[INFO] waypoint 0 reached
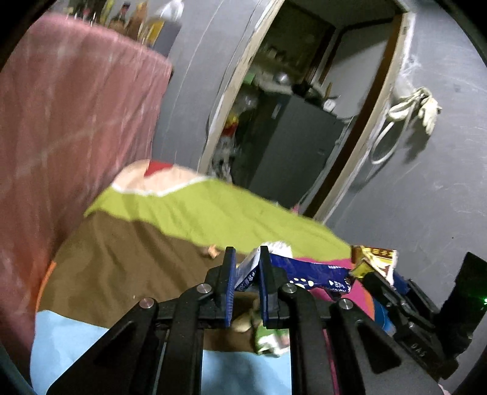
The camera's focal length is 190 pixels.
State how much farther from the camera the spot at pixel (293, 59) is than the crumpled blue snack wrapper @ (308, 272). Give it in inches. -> 52.3 inches
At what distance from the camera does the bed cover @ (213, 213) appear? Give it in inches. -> 11.8 inches
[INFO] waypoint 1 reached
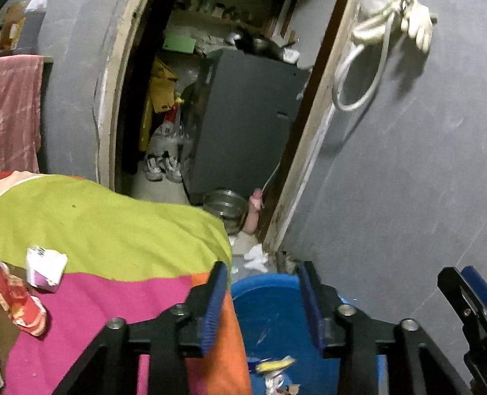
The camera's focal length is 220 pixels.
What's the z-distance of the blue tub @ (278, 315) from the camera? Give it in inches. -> 14.9 inches
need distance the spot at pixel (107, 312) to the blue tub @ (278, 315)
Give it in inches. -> 13.0 inches
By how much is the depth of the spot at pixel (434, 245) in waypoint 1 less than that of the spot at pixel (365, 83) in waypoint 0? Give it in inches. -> 21.2 inches
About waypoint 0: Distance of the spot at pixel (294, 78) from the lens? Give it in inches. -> 62.6 inches
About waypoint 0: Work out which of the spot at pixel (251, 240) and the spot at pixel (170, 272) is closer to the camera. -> the spot at pixel (170, 272)
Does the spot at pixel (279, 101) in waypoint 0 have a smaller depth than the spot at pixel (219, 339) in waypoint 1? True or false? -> false
